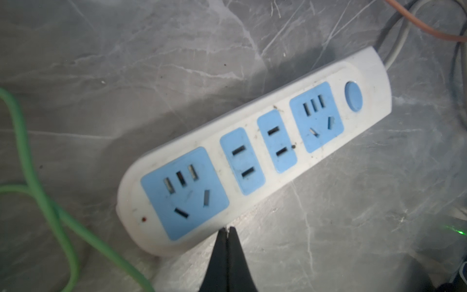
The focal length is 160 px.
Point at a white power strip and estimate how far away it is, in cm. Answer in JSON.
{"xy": [203, 177], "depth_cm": 8.5}
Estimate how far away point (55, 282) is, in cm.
9.2
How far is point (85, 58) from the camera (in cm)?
9.5
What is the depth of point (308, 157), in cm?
10.4
